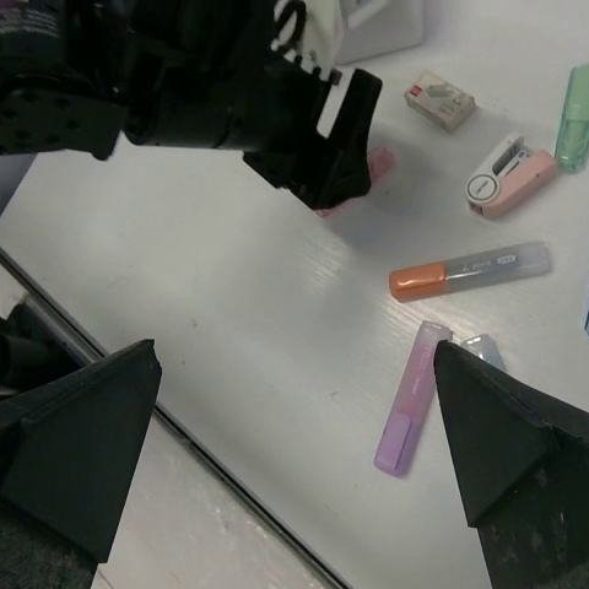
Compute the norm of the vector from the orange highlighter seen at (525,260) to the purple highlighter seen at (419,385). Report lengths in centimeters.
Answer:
The orange highlighter seen at (525,260) and the purple highlighter seen at (419,385) sit about 12.0 centimeters from each other.
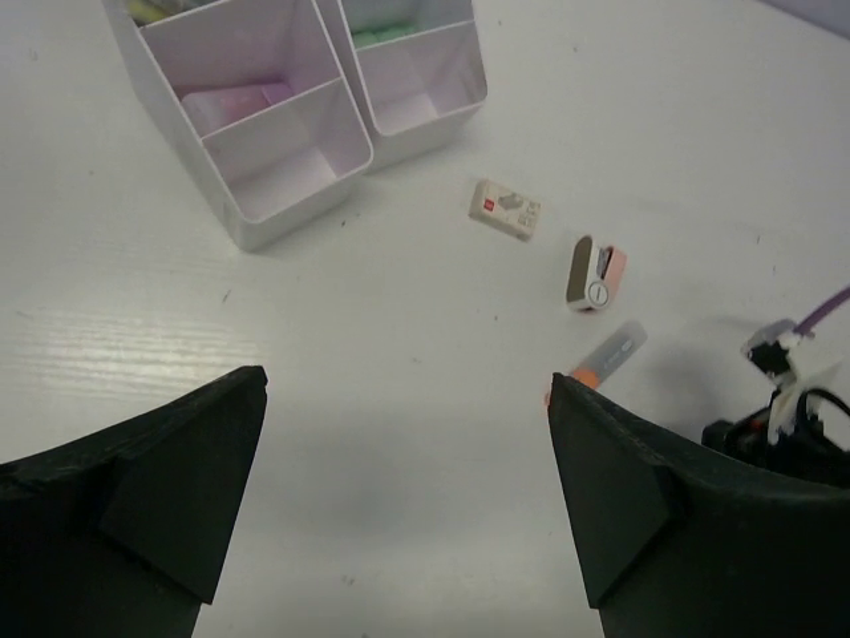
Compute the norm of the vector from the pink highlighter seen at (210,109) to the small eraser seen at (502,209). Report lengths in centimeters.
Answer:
The pink highlighter seen at (210,109) and the small eraser seen at (502,209) sit about 22.5 centimeters from each other.
